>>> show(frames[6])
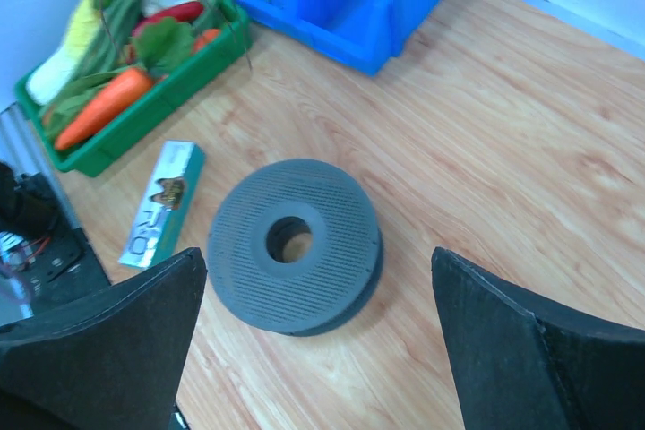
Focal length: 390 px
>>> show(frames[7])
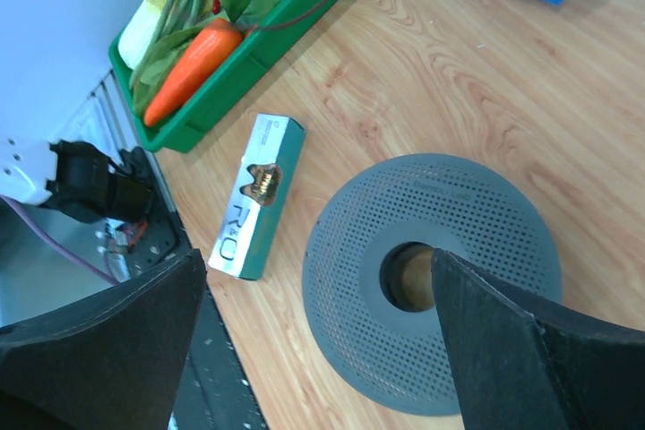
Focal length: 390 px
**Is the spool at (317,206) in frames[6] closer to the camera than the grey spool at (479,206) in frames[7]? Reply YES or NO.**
NO

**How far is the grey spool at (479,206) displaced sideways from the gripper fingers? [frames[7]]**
0.125 m right

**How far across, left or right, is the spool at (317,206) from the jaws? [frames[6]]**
0.005 m right

